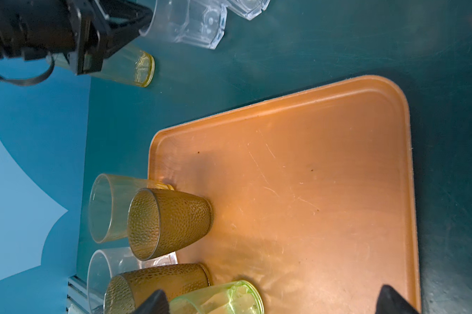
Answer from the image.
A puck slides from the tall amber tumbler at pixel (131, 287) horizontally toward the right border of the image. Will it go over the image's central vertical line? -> yes
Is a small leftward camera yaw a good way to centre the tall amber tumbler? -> yes
